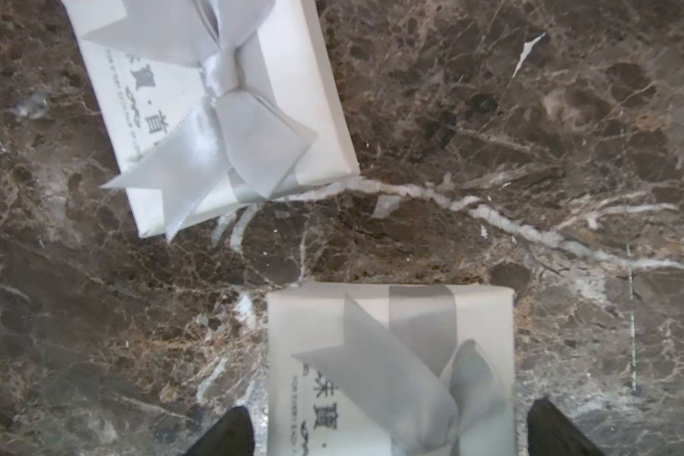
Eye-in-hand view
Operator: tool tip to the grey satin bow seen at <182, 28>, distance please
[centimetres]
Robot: 12.0 centimetres.
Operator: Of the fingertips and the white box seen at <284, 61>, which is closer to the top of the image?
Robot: The white box seen at <284, 61>.
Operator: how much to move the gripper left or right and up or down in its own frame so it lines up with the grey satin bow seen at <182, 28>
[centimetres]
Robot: Left: 6.0 centimetres, up: 9.2 centimetres.
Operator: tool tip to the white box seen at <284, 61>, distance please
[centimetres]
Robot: 10.2 centimetres.
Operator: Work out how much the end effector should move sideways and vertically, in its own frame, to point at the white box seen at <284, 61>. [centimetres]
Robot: Left: 3.2 centimetres, up: 8.3 centimetres.
